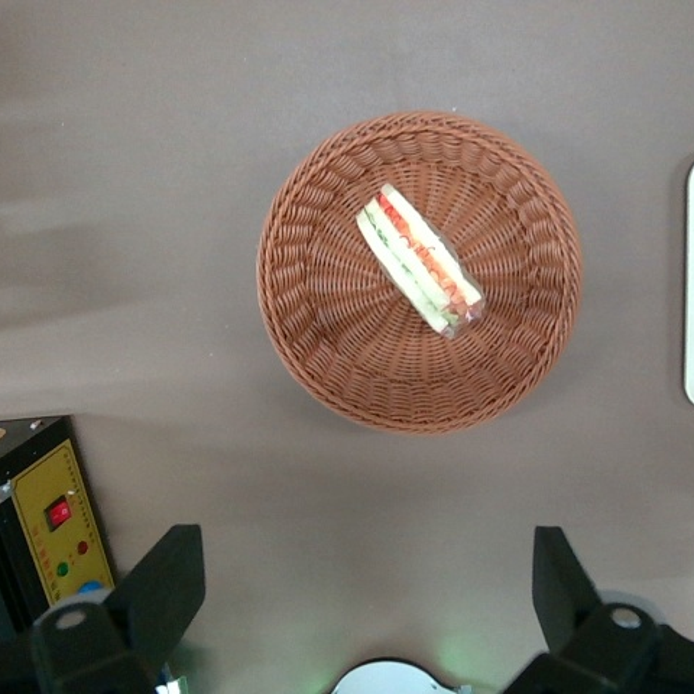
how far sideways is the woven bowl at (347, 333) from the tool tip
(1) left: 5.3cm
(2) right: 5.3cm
1
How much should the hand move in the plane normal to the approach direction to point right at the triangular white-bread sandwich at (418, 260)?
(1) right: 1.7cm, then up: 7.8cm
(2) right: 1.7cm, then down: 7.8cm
1
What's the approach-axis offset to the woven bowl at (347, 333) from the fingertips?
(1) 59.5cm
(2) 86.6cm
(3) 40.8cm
3
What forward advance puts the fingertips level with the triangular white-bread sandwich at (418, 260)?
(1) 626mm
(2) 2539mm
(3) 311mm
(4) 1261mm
3
